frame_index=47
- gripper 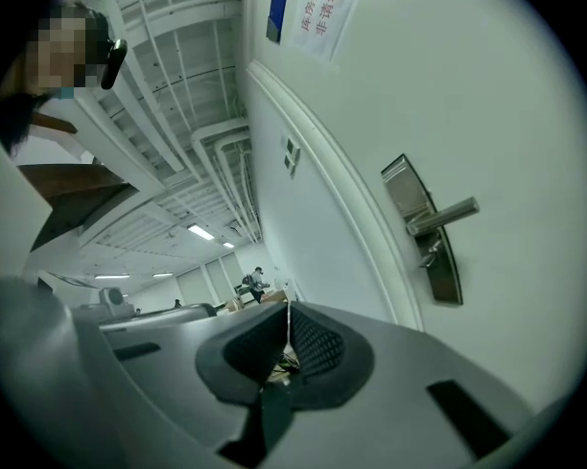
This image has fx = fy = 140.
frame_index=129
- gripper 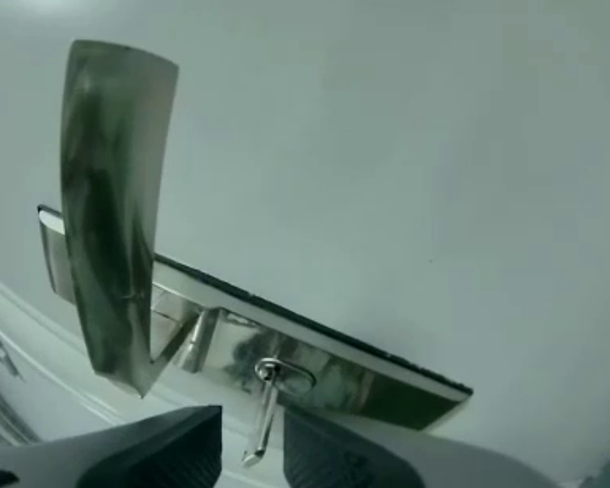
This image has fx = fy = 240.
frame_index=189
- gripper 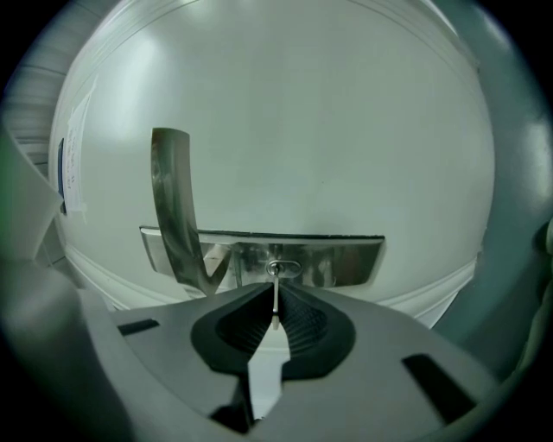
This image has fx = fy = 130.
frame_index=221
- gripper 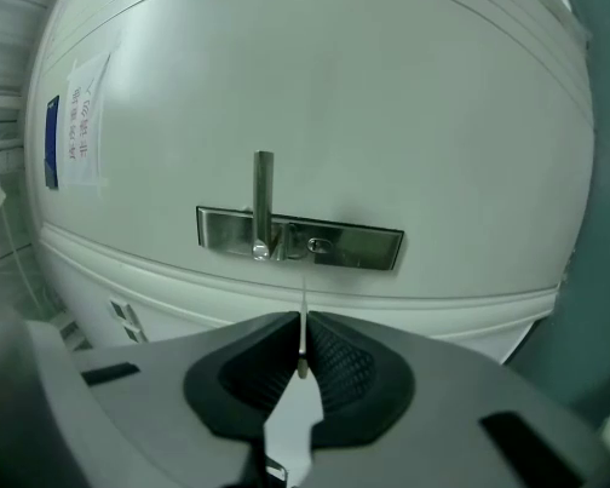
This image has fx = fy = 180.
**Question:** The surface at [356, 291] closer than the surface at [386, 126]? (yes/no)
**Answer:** no

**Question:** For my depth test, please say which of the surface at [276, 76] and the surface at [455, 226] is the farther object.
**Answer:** the surface at [455, 226]

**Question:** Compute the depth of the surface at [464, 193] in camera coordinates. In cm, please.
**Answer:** approximately 23.2 centimetres

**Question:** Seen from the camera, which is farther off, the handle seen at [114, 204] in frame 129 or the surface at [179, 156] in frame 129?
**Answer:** the surface at [179, 156] in frame 129

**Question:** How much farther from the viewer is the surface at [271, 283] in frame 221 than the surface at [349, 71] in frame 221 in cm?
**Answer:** approximately 13.4 centimetres

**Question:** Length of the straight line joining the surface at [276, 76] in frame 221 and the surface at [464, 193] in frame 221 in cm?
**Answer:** approximately 32.9 centimetres

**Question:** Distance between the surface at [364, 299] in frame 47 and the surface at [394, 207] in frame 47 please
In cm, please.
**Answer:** approximately 43.9 centimetres

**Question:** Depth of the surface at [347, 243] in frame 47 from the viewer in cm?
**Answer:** approximately 52.0 centimetres

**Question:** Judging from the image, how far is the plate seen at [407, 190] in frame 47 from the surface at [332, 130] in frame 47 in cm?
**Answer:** approximately 24.7 centimetres

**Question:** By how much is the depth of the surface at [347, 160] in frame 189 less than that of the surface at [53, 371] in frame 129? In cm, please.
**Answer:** 4.9 centimetres

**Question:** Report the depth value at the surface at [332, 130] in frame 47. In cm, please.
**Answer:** approximately 33.4 centimetres

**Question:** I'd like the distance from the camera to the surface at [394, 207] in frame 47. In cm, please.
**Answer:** approximately 27.7 centimetres

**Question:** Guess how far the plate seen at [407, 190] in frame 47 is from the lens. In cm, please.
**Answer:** approximately 22.8 centimetres

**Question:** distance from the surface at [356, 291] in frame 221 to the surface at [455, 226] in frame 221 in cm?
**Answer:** approximately 20.2 centimetres

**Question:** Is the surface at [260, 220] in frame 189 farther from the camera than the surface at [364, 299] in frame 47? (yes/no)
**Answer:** no

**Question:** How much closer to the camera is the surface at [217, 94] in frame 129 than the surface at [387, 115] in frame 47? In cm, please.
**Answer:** 10.7 centimetres

